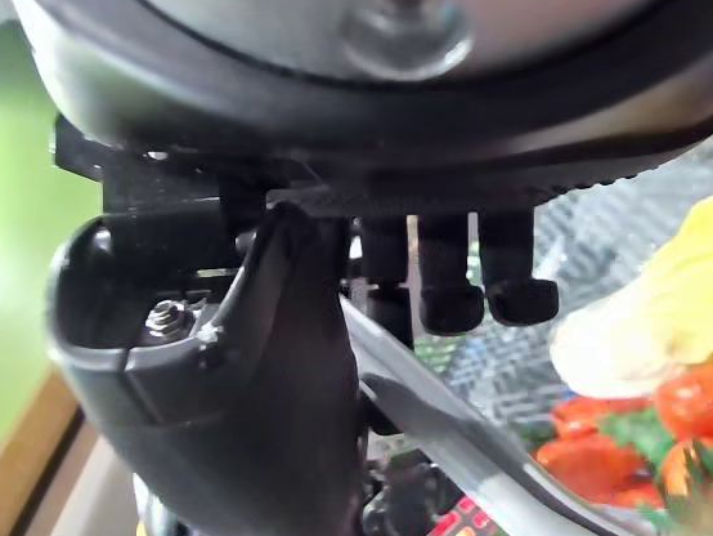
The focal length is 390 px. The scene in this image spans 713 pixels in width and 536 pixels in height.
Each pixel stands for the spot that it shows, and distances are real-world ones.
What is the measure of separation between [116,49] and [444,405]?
0.332ft

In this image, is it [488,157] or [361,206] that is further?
[361,206]

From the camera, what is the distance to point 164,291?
0.062m

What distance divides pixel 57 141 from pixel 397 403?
3.67 inches

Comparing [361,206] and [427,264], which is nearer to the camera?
[361,206]

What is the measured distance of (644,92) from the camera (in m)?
0.048

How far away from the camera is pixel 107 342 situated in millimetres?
57

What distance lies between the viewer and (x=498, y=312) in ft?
0.448

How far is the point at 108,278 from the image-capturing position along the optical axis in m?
0.061

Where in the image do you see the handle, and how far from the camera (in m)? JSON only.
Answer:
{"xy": [493, 456], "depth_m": 0.099}

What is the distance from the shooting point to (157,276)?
62 mm

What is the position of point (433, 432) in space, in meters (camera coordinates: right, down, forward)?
(0.021, 0.045, 0.106)

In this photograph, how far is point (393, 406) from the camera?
106 millimetres

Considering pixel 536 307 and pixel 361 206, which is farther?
pixel 536 307

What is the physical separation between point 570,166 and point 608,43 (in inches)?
0.69

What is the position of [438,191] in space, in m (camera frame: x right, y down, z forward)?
(0.014, -0.013, 0.066)

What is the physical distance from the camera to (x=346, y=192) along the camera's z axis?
68mm

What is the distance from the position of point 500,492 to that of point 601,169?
0.080 meters
